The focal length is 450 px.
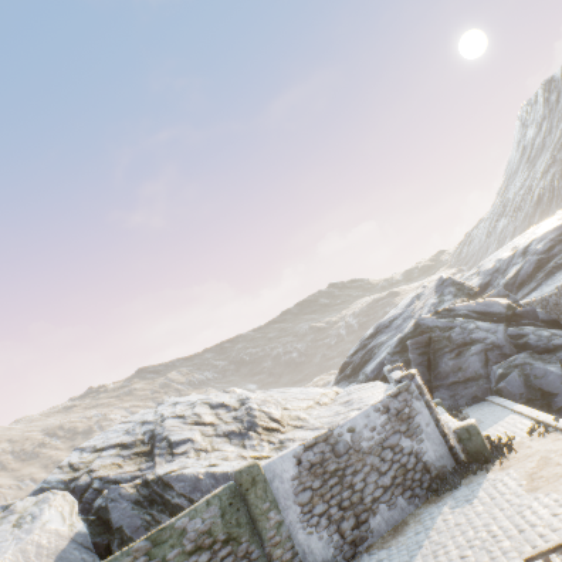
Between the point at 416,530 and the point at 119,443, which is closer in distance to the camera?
the point at 416,530

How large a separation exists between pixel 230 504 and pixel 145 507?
3.55 m

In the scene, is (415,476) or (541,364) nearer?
(415,476)

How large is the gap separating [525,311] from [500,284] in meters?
8.89

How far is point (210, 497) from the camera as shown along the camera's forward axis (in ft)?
35.4

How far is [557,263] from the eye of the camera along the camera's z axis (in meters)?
28.6

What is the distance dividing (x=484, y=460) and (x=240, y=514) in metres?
7.30

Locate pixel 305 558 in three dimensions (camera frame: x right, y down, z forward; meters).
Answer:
(0.62, 6.67, 11.00)

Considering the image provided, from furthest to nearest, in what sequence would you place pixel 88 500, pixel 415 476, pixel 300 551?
pixel 88 500 → pixel 415 476 → pixel 300 551

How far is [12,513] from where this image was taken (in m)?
13.5

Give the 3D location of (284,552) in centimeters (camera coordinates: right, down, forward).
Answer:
(11, 637, 1075)

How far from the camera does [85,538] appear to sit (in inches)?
505

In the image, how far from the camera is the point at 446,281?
3130cm

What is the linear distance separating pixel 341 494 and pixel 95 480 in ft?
31.6

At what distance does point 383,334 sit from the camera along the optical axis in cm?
3224

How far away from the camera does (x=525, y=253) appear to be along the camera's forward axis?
31.6 metres

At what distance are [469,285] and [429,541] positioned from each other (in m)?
25.0

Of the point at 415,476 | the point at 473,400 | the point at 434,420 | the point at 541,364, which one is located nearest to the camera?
the point at 415,476

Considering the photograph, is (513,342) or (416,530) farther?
(513,342)

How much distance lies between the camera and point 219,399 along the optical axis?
905 inches

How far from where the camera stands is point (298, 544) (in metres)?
11.1

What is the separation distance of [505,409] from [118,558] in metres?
14.6

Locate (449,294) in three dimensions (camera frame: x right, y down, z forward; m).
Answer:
(11.35, 0.96, 30.15)
